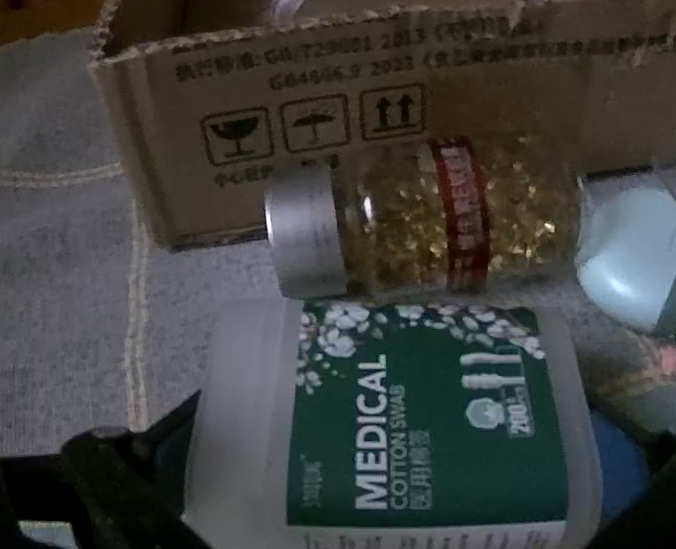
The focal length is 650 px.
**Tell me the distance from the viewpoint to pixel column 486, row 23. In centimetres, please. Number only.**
17.6

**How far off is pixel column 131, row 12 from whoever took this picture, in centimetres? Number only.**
20.8

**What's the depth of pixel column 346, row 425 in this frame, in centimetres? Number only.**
12.3

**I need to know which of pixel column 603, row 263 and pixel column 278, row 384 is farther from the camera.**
pixel column 603, row 263

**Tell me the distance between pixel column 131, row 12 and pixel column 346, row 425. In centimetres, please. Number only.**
16.5

